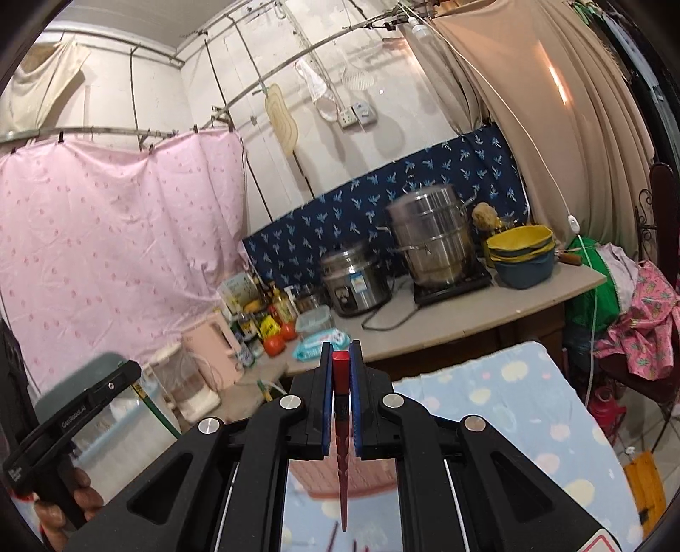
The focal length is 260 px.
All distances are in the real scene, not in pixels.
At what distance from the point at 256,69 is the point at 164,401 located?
1729 mm

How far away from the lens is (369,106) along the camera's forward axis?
1084 millimetres

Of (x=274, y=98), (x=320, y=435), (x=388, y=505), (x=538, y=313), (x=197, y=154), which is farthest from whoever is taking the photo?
(x=197, y=154)

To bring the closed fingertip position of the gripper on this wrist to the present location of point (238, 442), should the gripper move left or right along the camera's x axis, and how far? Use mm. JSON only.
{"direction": "left", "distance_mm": 31}

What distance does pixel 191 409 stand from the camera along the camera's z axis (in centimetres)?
64.1

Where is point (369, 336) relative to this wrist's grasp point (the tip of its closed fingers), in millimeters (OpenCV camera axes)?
(88, 127, 699)

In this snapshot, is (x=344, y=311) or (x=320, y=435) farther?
(x=344, y=311)

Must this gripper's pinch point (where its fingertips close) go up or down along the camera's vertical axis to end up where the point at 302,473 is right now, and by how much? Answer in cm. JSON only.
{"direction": "down", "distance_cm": 24.6}

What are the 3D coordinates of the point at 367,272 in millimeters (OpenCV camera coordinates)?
(98, -49, 1000)

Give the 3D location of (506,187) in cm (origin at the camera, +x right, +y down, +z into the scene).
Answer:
(68.3, -40.6, 88.3)

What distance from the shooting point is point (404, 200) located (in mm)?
801

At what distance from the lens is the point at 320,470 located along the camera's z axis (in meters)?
0.311

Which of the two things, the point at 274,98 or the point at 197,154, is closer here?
the point at 274,98

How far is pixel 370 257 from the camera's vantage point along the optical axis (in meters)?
1.033

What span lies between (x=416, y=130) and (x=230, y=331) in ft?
3.946

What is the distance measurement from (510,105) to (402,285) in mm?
948

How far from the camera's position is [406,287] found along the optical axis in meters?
1.133

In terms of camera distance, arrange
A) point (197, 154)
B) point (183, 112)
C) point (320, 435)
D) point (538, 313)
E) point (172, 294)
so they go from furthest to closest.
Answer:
point (183, 112) → point (197, 154) → point (172, 294) → point (538, 313) → point (320, 435)

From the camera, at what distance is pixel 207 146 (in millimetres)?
1120

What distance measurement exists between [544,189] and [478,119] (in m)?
0.429

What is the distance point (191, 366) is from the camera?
2.392 feet

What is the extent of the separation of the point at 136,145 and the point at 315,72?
37.92 inches

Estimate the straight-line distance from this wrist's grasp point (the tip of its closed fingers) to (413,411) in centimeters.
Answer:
6.2

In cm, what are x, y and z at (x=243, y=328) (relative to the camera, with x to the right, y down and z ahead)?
(-44.1, 19.3, 111.4)

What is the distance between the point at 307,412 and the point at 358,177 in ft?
3.882

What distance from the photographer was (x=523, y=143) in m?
0.758

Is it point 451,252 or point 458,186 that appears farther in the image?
point 458,186
